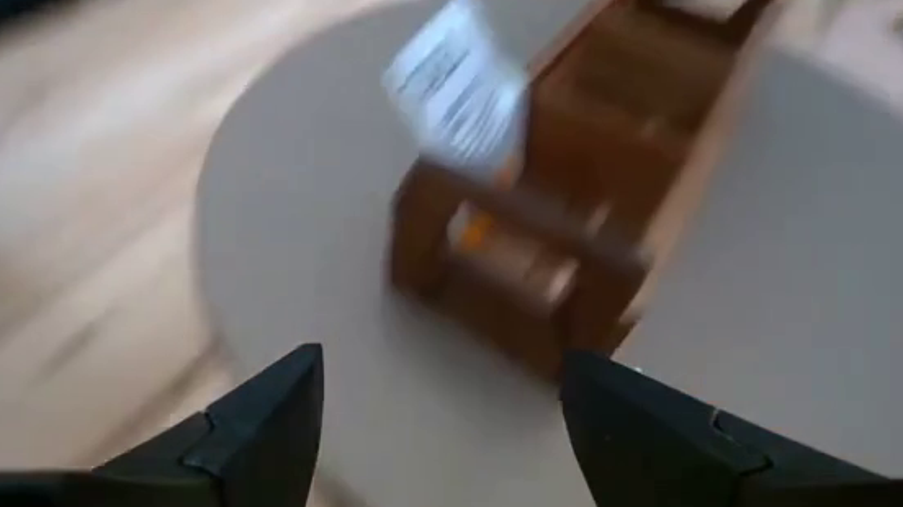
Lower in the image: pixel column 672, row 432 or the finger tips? Pixel column 672, row 432
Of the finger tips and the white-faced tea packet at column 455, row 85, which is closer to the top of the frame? The white-faced tea packet at column 455, row 85
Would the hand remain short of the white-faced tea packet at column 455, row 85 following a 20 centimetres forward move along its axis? No
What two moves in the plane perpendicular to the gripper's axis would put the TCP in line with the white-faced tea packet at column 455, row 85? Right: 0.7 centimetres; up: 5.6 centimetres
